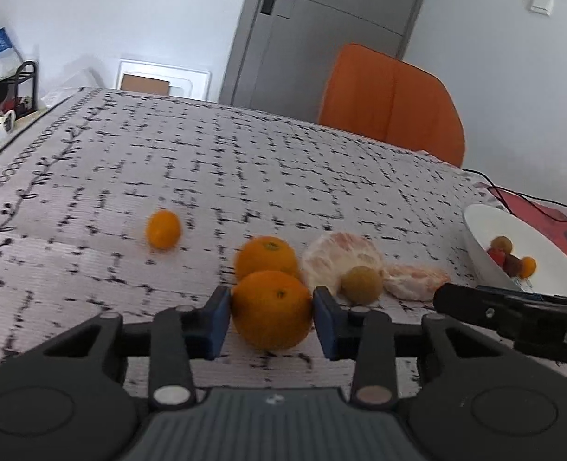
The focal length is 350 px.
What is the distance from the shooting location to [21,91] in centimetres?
127.2

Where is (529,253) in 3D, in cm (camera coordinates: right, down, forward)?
(31.2, 3.3, 35.7)

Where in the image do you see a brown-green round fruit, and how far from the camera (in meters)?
[363,283], 0.221 meters

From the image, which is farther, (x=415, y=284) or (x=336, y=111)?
(x=336, y=111)

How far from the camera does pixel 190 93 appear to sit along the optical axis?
5.151 feet

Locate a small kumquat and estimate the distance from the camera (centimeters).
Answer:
(164, 229), 20.8 centimeters

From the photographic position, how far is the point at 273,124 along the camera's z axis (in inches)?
19.14

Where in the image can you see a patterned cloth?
[230, 171]

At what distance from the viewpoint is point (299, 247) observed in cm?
26.1

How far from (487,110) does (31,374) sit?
1415mm

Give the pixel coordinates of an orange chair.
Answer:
[393, 101]

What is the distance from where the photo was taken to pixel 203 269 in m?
0.214

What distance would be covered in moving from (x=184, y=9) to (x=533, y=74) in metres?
1.501

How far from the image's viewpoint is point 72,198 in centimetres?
21.9

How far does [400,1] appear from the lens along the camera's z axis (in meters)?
1.456

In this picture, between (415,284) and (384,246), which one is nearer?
(415,284)

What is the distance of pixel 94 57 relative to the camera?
136.7cm

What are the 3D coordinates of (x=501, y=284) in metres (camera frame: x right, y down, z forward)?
(0.188, 0.049, 0.252)

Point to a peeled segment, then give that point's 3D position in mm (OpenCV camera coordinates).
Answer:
(414,281), at (95, 37, 237)

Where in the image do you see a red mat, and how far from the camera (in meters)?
[537, 210], 0.635 meters

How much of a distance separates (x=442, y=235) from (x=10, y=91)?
188.8 centimetres

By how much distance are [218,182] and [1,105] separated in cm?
173.1

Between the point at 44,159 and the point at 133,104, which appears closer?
the point at 44,159
